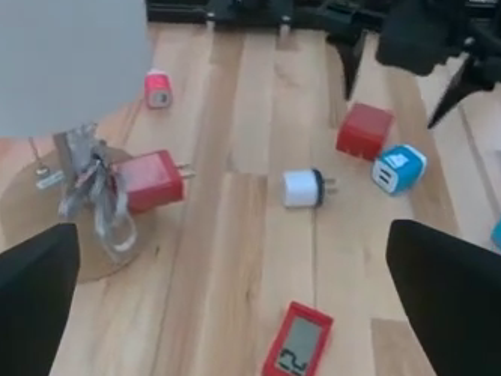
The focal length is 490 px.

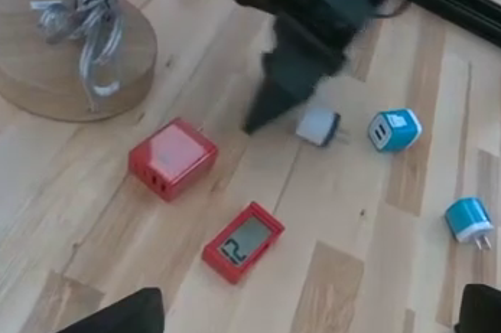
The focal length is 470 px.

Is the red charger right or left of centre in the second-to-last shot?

Right

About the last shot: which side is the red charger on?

Left

